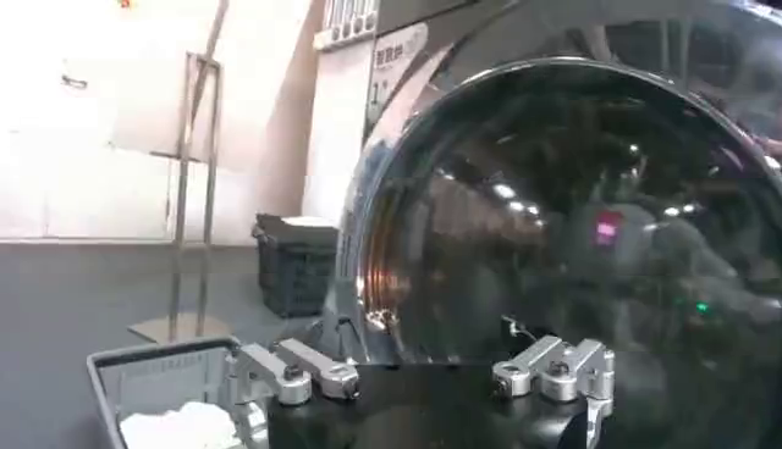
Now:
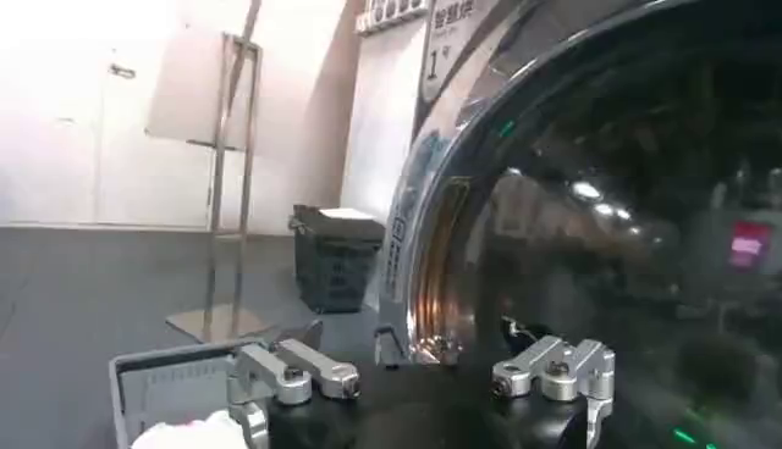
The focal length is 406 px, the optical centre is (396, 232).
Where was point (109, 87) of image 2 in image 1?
[61, 97]
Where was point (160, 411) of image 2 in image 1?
[134, 403]
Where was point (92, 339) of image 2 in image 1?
[55, 349]
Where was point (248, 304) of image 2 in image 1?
[213, 311]
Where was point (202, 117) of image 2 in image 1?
[165, 130]
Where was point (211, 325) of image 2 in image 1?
[177, 330]
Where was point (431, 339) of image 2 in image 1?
[376, 311]
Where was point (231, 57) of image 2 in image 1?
[194, 74]
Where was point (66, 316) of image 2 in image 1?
[25, 328]
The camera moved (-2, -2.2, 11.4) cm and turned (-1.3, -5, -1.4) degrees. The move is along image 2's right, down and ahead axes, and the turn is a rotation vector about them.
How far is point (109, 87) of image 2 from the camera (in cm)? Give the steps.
Same point in image 1: (61, 97)
Lens distortion: small
Without the rotation = (61, 97) rotated by (1.3, 5, 1.4) degrees = (118, 88)
Shift in x = 118 - 109 = 9 px, too small to triangulate
Estimated depth: about 241.7 cm
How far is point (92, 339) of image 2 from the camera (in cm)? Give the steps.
Same point in image 1: (55, 349)
Lens distortion: small
Without the rotation = (55, 349) rotated by (1.3, 5, 1.4) degrees = (111, 325)
Shift in x = 111 - 92 = 19 px
Pixels from centre = 111 - 396 = -285 px
Depth = (focal length * move right - pixels from centre * move ahead) / shift = (406 * (-2) - (-285) * 11.4) / 19 = (-812 - (-3249)) / 19 = 2437 / 19 = 128.3 cm
